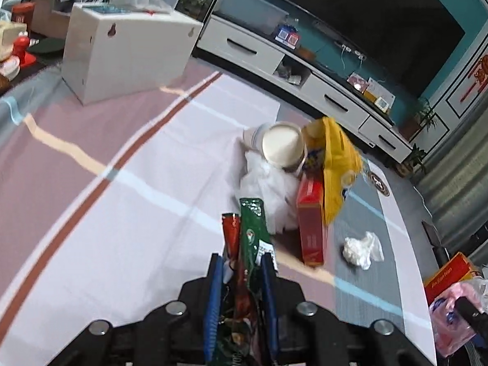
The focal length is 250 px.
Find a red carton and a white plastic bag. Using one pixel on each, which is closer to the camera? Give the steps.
Red carton: pixel (310, 198), depth ~ 22.7 cm
White plastic bag: pixel (358, 251), depth ~ 29.3 cm
Compare the depths: 22.7 < 29.3
Closer to the camera: red carton
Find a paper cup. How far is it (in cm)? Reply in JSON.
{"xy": [280, 142], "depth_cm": 28.0}
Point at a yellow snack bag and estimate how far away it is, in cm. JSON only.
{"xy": [331, 151], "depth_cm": 22.4}
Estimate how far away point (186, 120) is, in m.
0.34
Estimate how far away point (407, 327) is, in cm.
28.2
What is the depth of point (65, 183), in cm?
19.1
